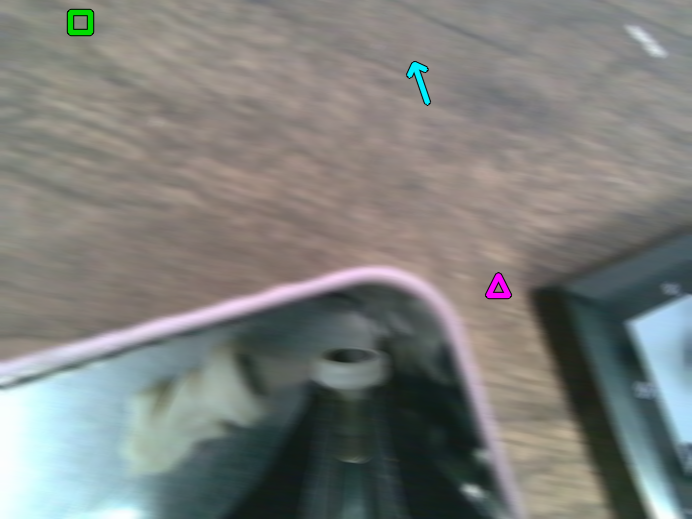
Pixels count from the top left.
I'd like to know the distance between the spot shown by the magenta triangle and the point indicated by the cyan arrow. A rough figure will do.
69 mm
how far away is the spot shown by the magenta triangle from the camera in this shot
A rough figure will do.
119 mm
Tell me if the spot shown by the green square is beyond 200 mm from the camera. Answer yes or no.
No
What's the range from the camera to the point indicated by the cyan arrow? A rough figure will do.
125 mm
